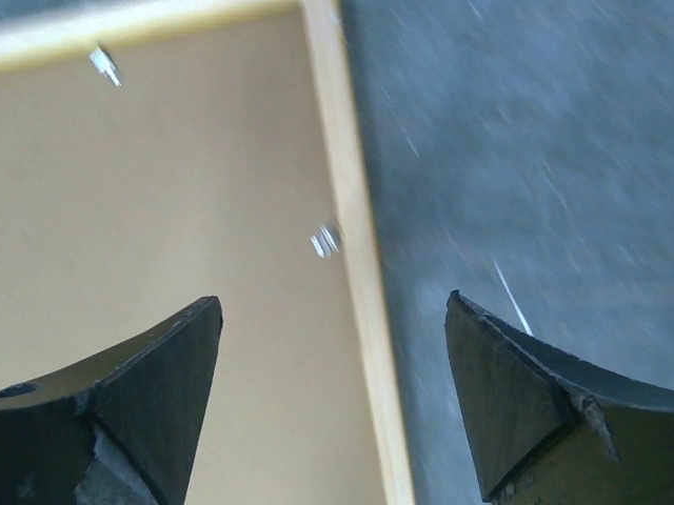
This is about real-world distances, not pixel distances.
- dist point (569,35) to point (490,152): 6.4 cm
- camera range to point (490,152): 23.0 cm
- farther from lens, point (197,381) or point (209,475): Point (209,475)
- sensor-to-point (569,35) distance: 21.5 cm
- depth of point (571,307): 24.2 cm
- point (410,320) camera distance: 25.2 cm
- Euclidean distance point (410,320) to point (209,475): 16.3 cm
